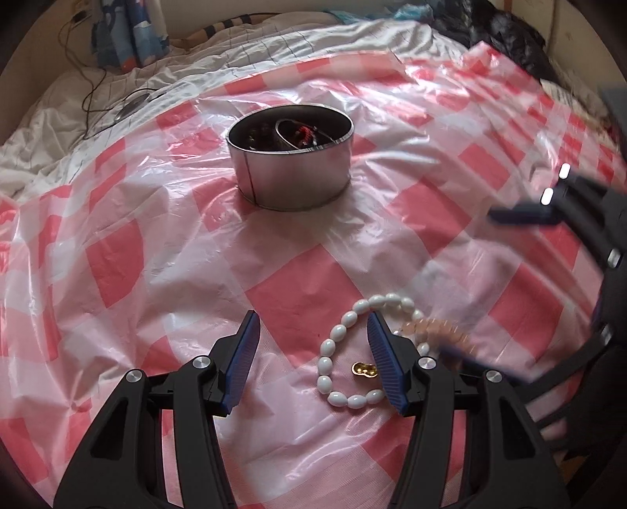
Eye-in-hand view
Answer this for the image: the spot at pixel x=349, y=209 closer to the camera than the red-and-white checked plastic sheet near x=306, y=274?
No
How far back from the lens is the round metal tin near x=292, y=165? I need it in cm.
That's 14.6 centimeters.
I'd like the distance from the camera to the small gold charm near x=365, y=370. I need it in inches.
Depth: 4.5 inches.
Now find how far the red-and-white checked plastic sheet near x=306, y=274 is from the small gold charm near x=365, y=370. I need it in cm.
I'd say 6.6 centimeters.
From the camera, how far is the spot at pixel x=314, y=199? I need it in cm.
Approximately 17.3 centimeters.
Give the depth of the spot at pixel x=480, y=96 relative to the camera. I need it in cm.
About 27.0 centimeters.
